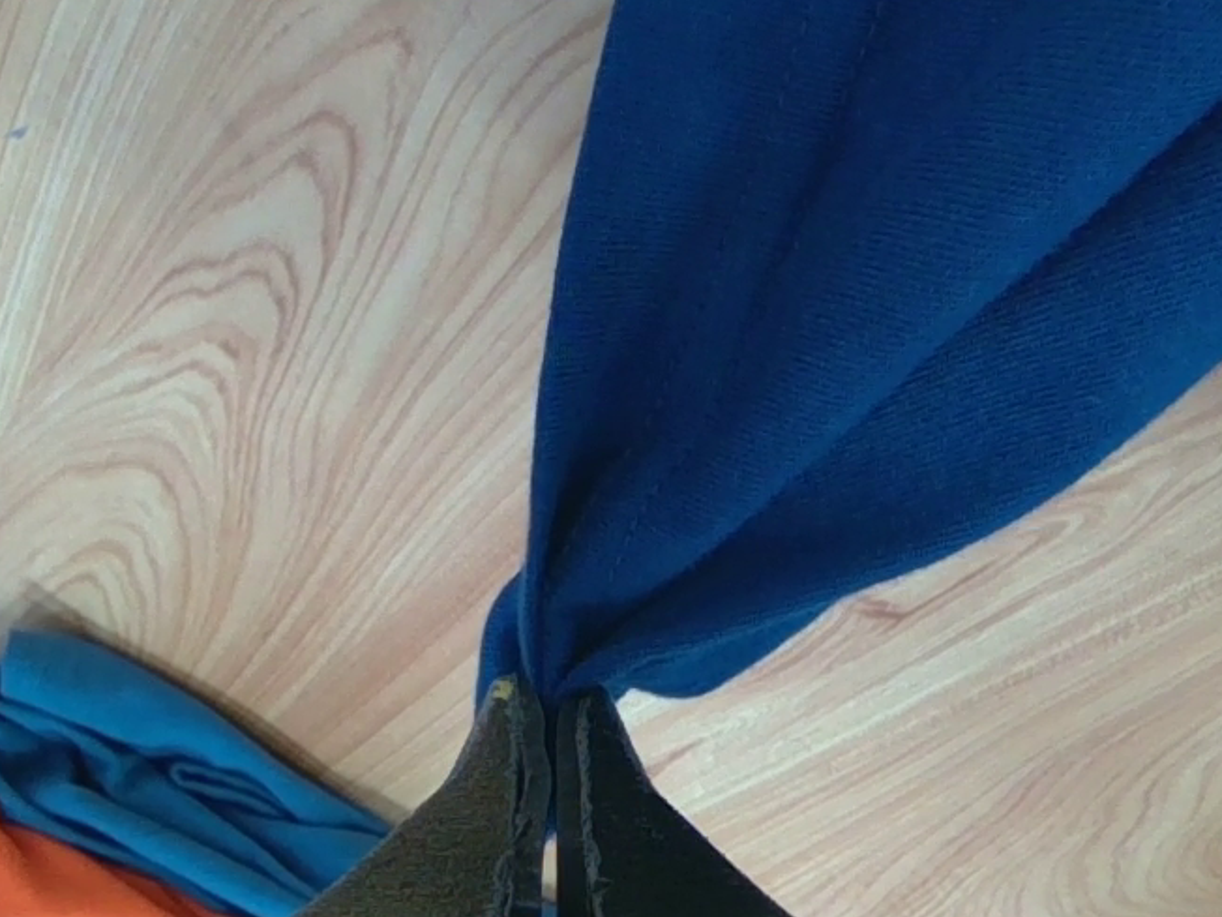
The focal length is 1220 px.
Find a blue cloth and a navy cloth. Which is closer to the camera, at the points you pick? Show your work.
Blue cloth: at (107, 760), depth ≈ 30.4 cm
Navy cloth: at (1016, 113), depth ≈ 14.5 cm
Depths: 14.5 < 30.4
Closer to the camera: navy cloth
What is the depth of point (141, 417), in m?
0.249
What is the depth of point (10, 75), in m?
0.202
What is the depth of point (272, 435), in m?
0.241
